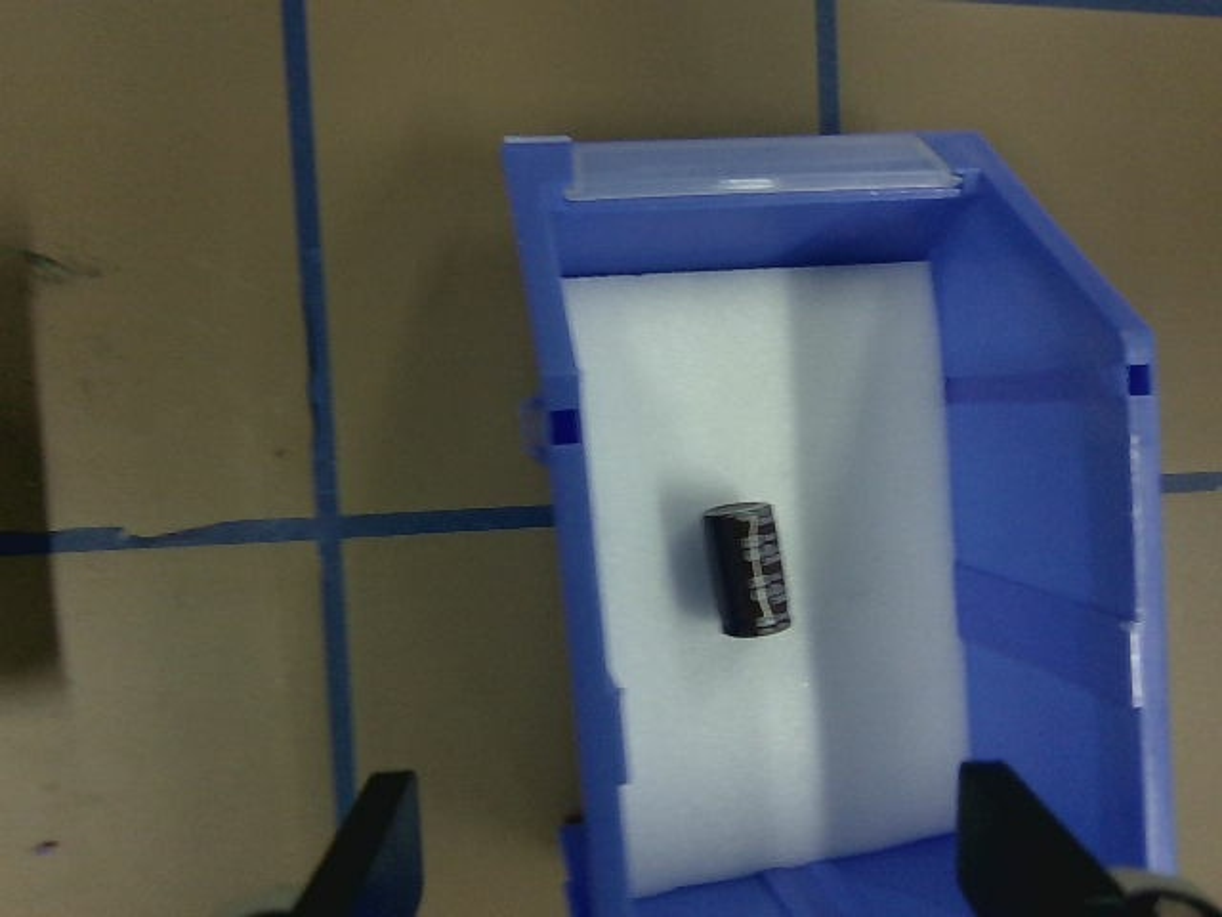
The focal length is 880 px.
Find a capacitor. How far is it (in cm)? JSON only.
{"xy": [739, 530], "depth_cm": 37.3}
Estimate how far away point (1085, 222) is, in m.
0.422
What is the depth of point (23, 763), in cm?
35.8
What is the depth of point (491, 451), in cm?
38.2
